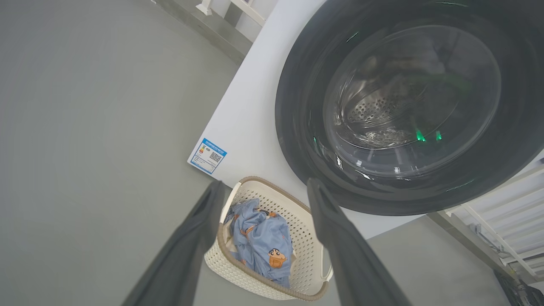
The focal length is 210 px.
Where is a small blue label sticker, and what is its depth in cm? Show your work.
Position in the image: (208, 156)
Edge pixels: (197, 150), (219, 163)
Span in pixels = sqrt((219 - 197)^2 + (163 - 150)^2) = 26 px
True span: about 6.4 cm
Depth = focal length * true span / span in pixels = 210 * 6.4 / 26 = 51.7 cm
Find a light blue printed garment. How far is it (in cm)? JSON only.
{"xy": [263, 243], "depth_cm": 47.5}
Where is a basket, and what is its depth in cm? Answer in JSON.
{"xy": [308, 281], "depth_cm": 48.6}
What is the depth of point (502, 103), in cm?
34.8
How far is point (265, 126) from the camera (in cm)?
45.3
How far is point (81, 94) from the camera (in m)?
0.522
